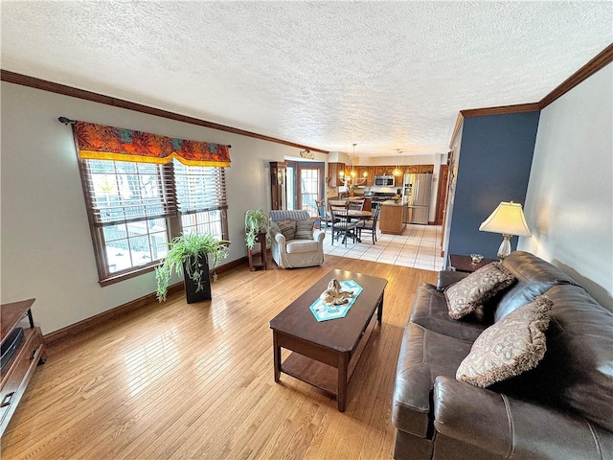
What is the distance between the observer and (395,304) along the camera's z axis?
10.2 feet

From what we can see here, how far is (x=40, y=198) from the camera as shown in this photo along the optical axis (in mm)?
2172

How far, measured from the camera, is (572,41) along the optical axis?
1.48 meters

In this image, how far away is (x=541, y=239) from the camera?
8.07 feet

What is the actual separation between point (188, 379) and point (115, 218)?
1918 mm

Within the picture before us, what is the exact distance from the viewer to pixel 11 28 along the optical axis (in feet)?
4.45

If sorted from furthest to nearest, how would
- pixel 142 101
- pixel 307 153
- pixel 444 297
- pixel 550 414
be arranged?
pixel 307 153 > pixel 142 101 > pixel 444 297 > pixel 550 414

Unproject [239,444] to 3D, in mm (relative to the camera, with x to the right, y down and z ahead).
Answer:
(-395, 1270, 1473)

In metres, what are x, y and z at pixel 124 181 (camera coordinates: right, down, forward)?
(-2.06, -0.55, 2.81)

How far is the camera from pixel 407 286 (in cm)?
366

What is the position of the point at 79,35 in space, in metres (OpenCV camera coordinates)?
(-1.30, -1.11, 1.42)

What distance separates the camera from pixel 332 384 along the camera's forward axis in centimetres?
183

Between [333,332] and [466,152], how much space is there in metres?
2.93

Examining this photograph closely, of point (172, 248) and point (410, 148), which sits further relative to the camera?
point (410, 148)

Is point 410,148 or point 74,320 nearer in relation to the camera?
point 74,320

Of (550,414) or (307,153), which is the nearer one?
(550,414)

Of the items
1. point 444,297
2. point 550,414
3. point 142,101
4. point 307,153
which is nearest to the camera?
point 550,414

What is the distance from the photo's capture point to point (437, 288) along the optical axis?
93.2 inches

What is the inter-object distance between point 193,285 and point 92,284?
980mm

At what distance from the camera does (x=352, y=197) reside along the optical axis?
368 inches

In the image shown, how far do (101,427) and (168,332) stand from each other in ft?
3.32

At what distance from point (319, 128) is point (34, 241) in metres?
3.73

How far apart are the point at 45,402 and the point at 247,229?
10.1ft
